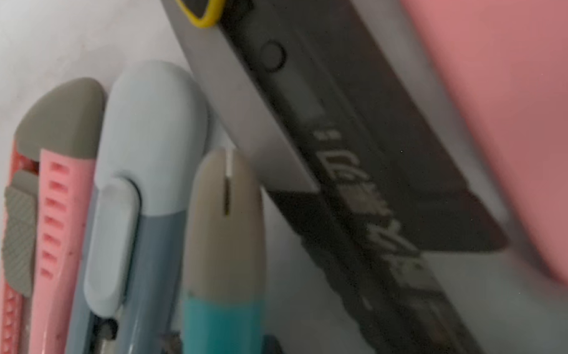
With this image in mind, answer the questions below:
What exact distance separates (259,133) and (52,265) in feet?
0.231

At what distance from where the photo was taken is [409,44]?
82mm

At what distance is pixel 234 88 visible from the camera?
7.8 centimetres

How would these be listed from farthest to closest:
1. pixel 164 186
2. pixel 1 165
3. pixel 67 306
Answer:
pixel 1 165, pixel 67 306, pixel 164 186

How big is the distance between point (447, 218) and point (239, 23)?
0.047 m

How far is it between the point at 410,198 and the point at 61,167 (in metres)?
0.084

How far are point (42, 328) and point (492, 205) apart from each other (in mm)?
112

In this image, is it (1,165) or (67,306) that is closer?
(67,306)

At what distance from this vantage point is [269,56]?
74 millimetres

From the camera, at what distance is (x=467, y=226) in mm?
70

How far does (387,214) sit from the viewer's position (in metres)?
0.074

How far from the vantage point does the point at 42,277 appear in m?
0.109

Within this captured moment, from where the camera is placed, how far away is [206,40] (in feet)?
0.257

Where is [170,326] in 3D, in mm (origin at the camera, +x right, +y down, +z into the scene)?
(-26, 31, 96)

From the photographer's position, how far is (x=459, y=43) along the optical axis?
68 mm

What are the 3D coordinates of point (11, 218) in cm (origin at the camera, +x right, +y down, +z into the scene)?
(-7.9, 1.1, 11.4)

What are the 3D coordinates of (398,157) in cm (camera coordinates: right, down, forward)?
(1.8, -0.3, 7.2)

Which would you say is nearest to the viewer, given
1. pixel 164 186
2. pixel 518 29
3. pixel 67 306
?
pixel 518 29

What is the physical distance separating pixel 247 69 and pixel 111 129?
40 mm

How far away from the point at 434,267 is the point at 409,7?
0.040 metres

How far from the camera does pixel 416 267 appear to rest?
0.241ft

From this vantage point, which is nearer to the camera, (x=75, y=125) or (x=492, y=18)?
(x=492, y=18)

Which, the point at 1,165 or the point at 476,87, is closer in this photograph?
the point at 476,87
